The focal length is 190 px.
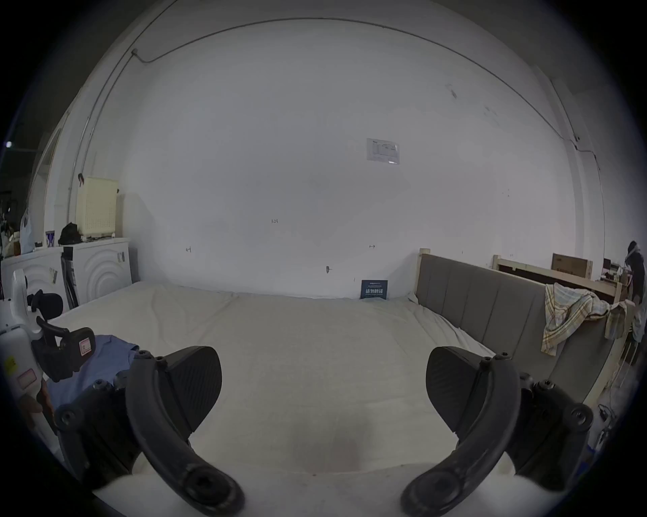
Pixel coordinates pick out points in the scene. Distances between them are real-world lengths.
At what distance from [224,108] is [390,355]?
1.777m

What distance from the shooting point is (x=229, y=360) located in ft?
1.615

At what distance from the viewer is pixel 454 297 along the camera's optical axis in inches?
28.62

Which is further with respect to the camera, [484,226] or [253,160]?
[484,226]

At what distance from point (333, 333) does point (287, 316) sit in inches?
9.77

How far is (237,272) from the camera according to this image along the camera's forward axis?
1.167 metres

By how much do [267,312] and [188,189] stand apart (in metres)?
1.034

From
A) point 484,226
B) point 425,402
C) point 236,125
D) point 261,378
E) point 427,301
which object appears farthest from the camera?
point 484,226

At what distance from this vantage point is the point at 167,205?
3.567 feet

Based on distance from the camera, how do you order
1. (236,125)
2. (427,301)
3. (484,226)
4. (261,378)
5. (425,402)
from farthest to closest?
1. (484,226)
2. (236,125)
3. (427,301)
4. (261,378)
5. (425,402)

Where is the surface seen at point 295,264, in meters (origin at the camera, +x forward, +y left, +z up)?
(1.176, 0.174, -0.032)

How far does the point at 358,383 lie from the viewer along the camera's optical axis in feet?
1.471

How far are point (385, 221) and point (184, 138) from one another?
161.2cm

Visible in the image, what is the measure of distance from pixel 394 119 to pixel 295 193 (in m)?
0.891

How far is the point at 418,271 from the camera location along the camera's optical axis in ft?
3.712

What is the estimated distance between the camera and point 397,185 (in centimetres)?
113.2

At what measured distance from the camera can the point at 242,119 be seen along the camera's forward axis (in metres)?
1.026

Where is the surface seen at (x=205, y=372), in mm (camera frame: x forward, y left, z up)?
(69, 56, -54)

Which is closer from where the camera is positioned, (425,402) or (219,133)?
(425,402)

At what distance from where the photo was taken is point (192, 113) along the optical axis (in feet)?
3.219

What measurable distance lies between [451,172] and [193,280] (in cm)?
204.6

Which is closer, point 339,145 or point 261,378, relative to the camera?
point 261,378

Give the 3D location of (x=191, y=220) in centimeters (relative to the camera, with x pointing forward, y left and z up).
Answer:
(111.3, 91.4, 26.4)
